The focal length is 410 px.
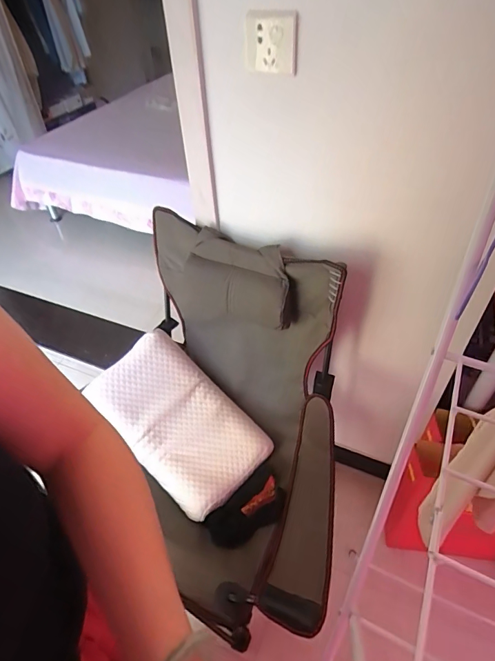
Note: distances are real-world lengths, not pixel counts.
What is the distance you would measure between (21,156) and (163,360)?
1.743 metres

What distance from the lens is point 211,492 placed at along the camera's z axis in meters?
1.035

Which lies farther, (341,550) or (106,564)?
(341,550)

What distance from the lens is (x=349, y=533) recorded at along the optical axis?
4.065 ft

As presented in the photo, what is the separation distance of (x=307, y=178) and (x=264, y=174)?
0.202 metres

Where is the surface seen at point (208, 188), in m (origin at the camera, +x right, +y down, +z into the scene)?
(-0.084, -0.306, 0.886)

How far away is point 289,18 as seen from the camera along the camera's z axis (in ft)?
1.960

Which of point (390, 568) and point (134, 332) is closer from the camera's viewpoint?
point (390, 568)

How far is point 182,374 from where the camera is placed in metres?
1.154

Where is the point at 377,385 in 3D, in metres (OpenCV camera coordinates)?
(0.344, 0.145, 1.086)

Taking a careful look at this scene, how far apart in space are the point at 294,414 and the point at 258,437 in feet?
0.386

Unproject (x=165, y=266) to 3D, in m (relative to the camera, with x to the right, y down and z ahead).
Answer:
(-0.215, -0.167, 1.071)

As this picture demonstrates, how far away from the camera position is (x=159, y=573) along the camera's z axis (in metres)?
0.286

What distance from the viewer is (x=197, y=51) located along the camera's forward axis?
70.3 centimetres

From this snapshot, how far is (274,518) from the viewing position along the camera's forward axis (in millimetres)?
1005

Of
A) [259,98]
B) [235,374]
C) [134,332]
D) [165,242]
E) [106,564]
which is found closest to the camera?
[106,564]

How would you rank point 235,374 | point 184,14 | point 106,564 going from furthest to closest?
point 235,374, point 184,14, point 106,564

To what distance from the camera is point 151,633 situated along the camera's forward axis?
26.2 centimetres

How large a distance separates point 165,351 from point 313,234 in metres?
0.512

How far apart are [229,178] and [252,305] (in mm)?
488

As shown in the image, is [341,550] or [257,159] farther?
[341,550]

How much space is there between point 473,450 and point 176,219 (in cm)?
75.0

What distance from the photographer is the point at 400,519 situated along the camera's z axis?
1.121m
